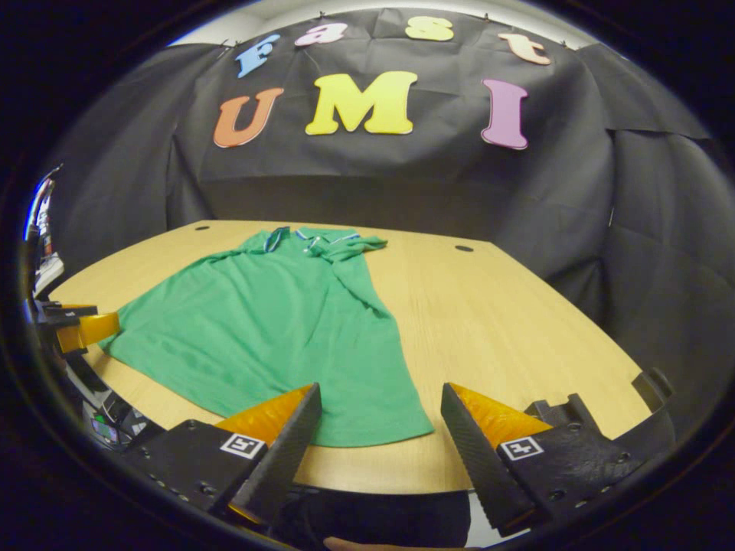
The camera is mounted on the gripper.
### Estimate the camera's range to point (504, 376). Measure in cm. Format: JSON
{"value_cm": 19.8}

### Please estimate how far point (197, 232) lies from point (472, 283). Measure in cm. Format: JSON
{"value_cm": 82.5}

### What's the depth of point (473, 177) in this frame (cm)? Format: JSON
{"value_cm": 63.6}

### Who is nearer to the camera, point (197, 232) or point (394, 432)? Format: JSON
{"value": "point (394, 432)"}

